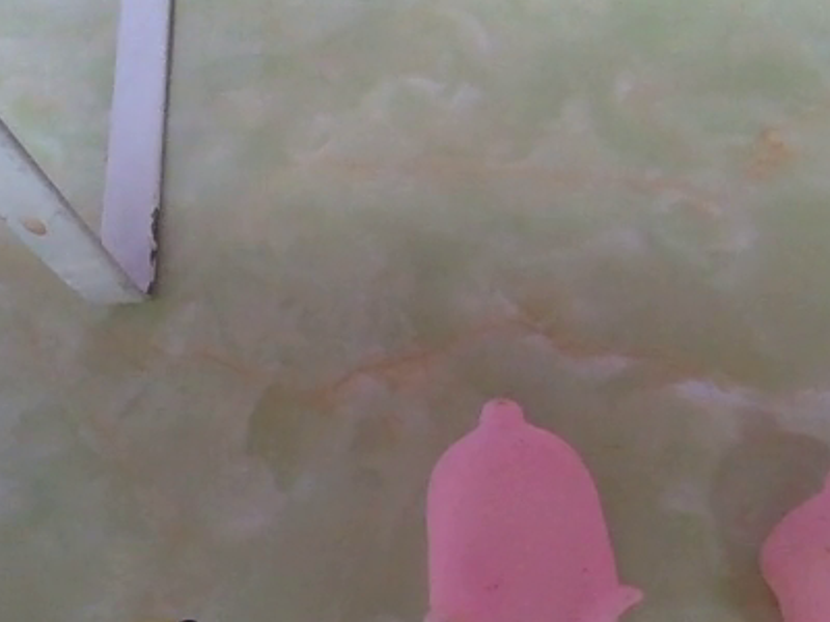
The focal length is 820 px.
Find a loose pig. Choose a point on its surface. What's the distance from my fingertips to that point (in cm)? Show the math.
Where the fingertips would meet: at (441, 615), depth ≈ 9.5 cm
Loose pig: at (515, 558), depth ≈ 12.5 cm
Forward = object depth - fingertip depth = 12.5 - 9.5 = 3.0 cm
Right of the fingertips ≈ 1.2 cm
Down from the fingertips ≈ 0.1 cm
Total distance = sqrt(forward^2 + right^2 + down^2) = sqrt(3.0^2 + 1.2^2 + 0.1^2) = 3.2 cm
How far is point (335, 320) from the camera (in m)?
0.166
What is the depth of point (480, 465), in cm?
13.2
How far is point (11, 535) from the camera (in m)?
0.153
